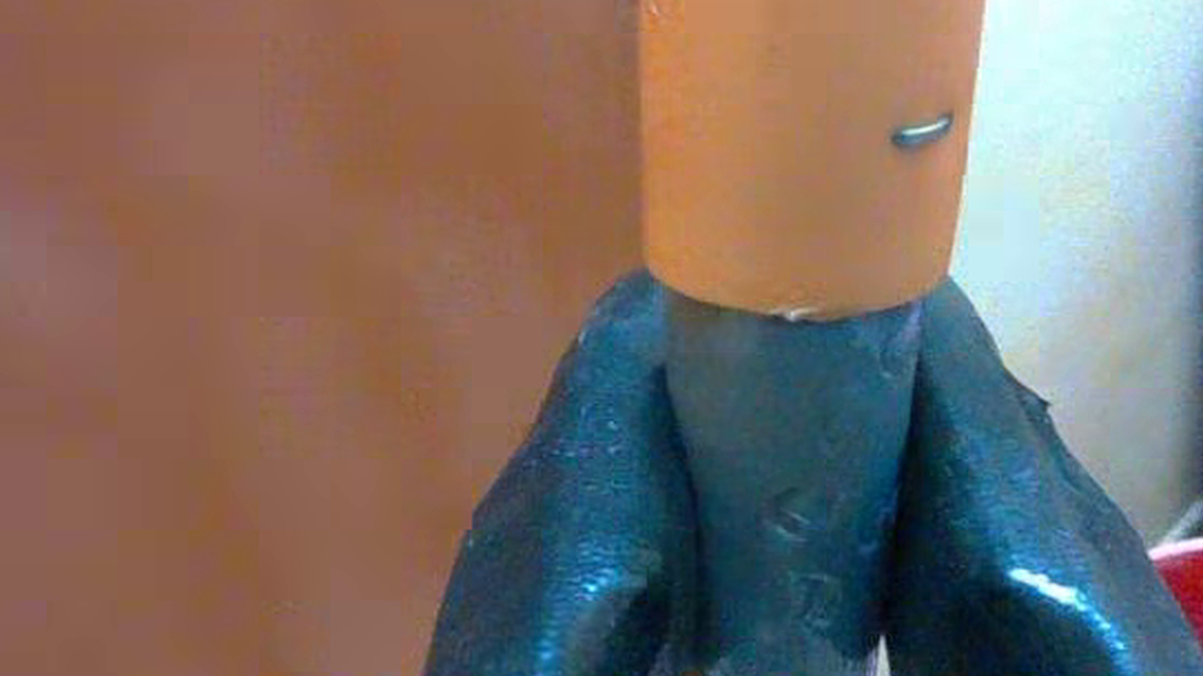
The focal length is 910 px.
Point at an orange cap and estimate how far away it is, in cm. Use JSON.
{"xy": [820, 14], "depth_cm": 5.5}
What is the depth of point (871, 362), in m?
0.063
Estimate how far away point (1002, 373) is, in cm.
7.3
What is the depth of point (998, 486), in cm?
6.4
